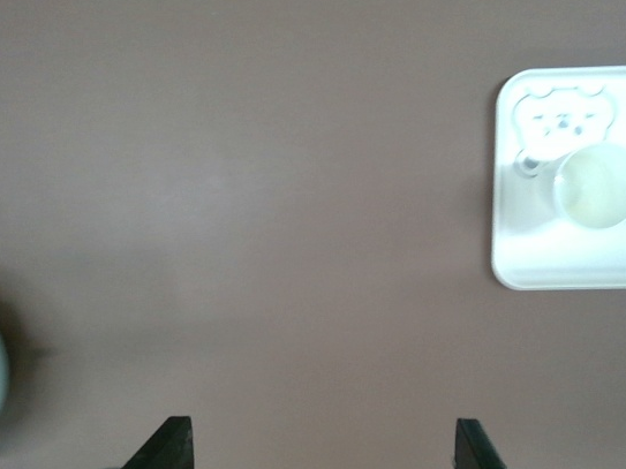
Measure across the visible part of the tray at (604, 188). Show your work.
True span ≈ 22.5 cm
Endpoints: (604, 67), (604, 287)
Span in the image = 287 - 67 = 220 px
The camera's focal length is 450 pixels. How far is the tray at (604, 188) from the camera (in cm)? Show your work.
Distance from the camera = focal length · true span / span in the image = 450 · 22.5 / 220 = 46.0 cm
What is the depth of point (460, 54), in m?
0.449
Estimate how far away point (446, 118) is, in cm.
46.1
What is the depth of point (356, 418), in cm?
52.8
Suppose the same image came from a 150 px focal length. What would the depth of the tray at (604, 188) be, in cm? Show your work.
Distance from the camera = focal length · true span / span in the image = 150 · 22.5 / 220 = 15.3 cm
